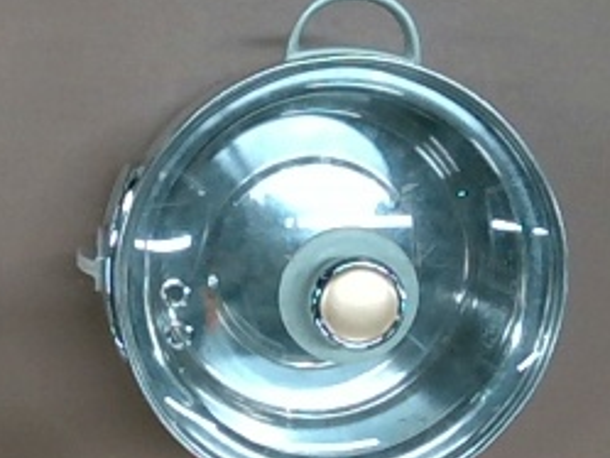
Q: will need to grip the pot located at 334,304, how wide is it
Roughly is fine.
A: 24 centimeters
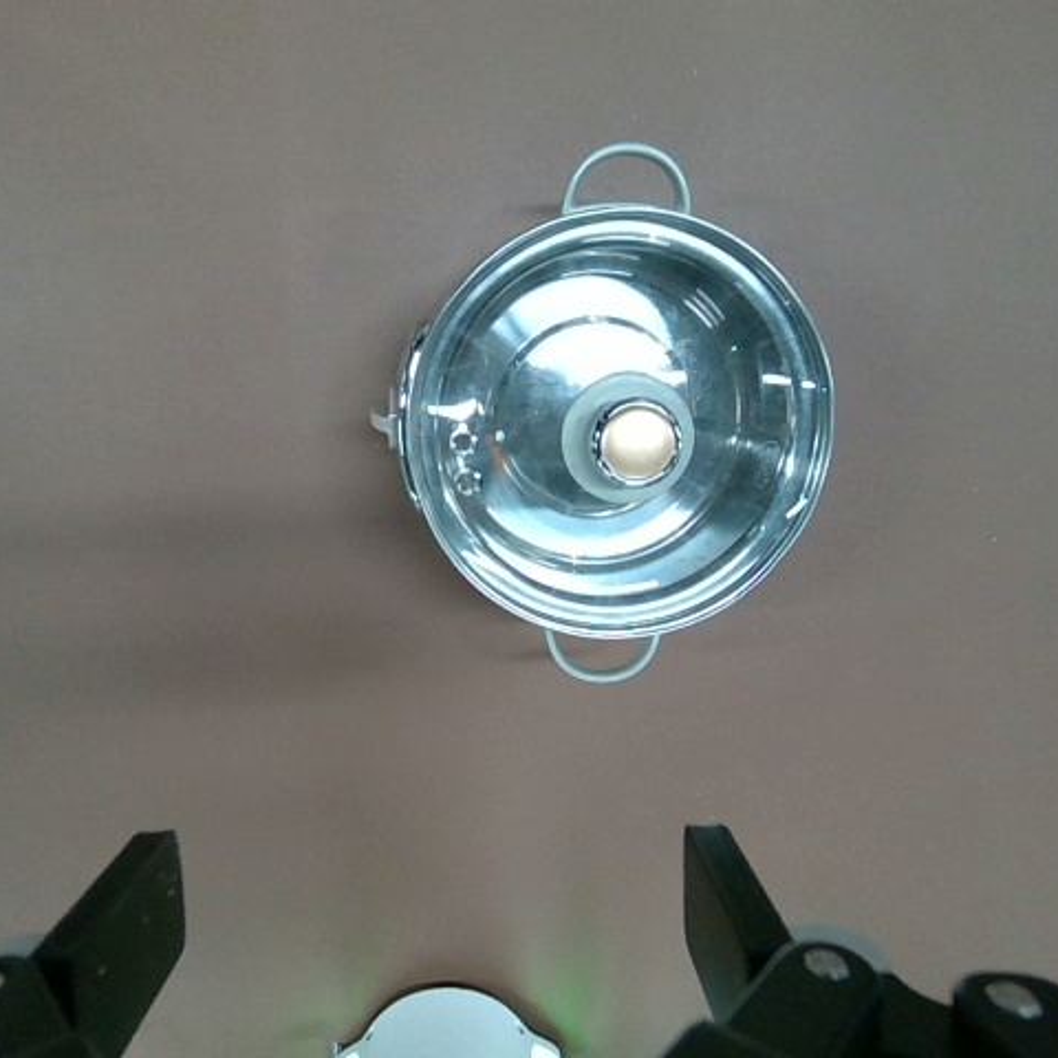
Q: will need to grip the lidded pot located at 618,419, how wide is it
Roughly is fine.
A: 25 centimeters
